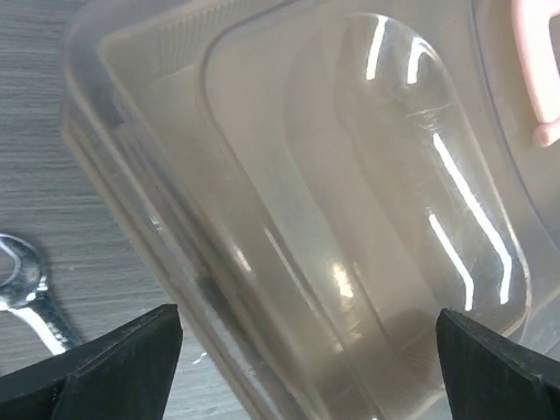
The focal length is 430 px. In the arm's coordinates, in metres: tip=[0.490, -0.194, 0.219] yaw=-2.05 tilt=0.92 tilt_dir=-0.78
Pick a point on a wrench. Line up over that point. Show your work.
Wrench: at (22, 297)
Where the gripper would land: (214, 282)
Offset right in the image ≈ -0.126 m
Offset up in the image ≈ -0.008 m
Image right, in the arm's axes = (cos(yaw), sin(yaw)) = (cos(-2.05), sin(-2.05)) = (-0.461, -0.887)
Image up, in the arm's axes = (-sin(yaw), cos(yaw)) = (0.887, -0.461)
Move = offset right × image right + offset up × image up = -0.126 × (-0.461, -0.887) + (-0.008) × (0.887, -0.461) = (0.051, 0.115) m
Target = tip + move = (0.490, -0.194) + (0.051, 0.115) = (0.541, -0.079) m
Distance to move = √(0.051² + 0.115²) = 0.126 m
Lined up to begin with (within 0.02 m)? 0.126 ≥ 0.02, so no
